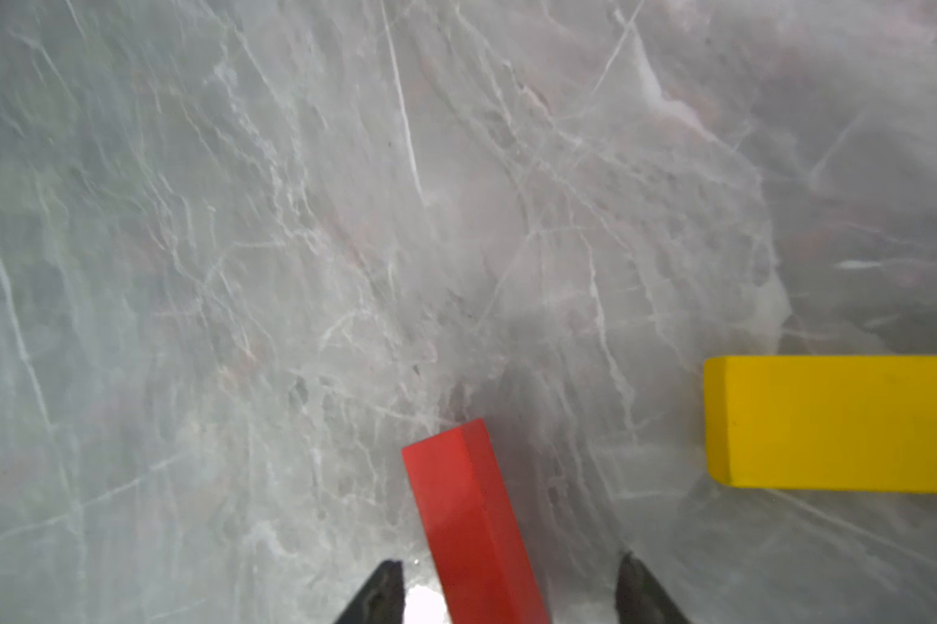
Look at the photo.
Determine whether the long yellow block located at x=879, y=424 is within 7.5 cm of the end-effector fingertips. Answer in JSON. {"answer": false}
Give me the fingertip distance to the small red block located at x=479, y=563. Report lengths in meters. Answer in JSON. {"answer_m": 0.010}
